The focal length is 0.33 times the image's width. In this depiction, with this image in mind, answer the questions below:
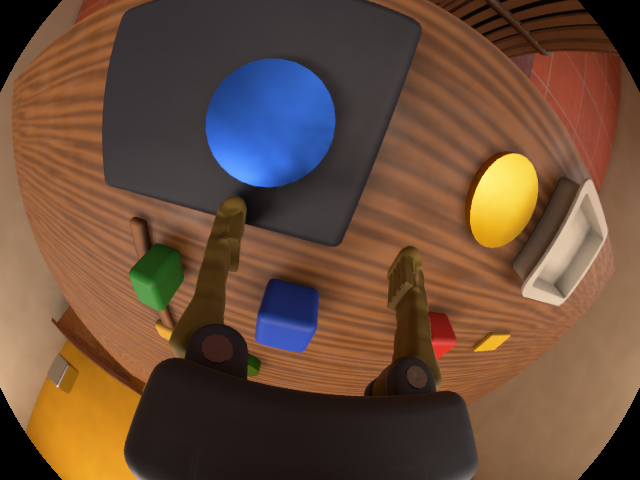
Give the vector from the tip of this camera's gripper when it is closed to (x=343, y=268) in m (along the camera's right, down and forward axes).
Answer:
(0.021, 0.028, 0.066)

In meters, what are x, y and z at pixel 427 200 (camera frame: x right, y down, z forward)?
(0.090, -0.033, 0.161)

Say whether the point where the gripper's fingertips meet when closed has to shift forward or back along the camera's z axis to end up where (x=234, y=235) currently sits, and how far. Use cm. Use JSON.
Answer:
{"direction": "back", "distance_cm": 4.1}

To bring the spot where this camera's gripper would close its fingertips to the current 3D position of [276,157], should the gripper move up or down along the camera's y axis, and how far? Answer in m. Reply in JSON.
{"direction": "up", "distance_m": 0.041}

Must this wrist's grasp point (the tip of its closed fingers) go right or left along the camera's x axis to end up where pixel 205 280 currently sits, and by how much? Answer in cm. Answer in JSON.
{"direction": "left", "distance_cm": 4.4}

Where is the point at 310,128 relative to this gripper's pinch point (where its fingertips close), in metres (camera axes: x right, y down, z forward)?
(-0.007, -0.053, -0.044)

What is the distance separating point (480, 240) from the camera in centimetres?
16.7

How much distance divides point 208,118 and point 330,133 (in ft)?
0.212

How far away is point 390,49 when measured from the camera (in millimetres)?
73

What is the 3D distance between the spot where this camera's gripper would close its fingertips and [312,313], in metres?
0.083

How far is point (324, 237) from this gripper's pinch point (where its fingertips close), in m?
0.001

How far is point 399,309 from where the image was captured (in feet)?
0.344

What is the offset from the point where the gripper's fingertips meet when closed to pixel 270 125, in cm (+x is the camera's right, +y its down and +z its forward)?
(-2.6, -5.5, -4.5)

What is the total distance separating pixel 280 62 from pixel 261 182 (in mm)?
63

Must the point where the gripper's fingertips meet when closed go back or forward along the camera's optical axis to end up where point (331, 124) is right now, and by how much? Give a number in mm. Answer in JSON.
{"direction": "back", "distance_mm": 45}

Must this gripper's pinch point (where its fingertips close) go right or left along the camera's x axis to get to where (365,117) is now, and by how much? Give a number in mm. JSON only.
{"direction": "right", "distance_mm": 22}

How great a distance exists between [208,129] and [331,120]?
6.4 cm

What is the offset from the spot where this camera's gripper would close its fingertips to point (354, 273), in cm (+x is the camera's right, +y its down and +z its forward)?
(3.2, 3.3, 6.9)

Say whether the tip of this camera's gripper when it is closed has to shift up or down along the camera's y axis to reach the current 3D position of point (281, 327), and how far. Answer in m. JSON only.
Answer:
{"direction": "down", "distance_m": 0.076}

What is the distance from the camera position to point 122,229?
0.189 metres
